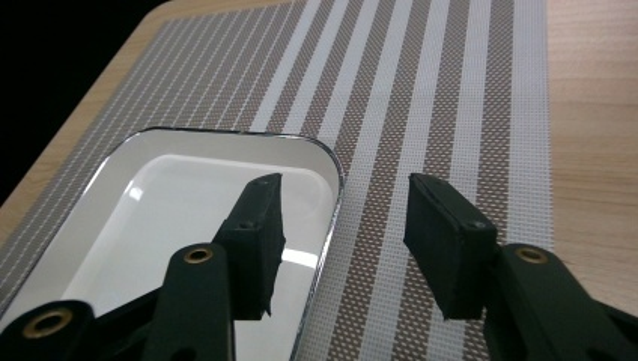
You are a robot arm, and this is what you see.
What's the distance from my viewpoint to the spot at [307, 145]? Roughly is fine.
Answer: 16 centimetres
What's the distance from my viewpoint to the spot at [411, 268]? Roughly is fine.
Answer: 13 centimetres
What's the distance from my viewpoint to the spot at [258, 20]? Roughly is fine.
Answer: 25 centimetres
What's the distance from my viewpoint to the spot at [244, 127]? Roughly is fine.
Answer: 20 centimetres
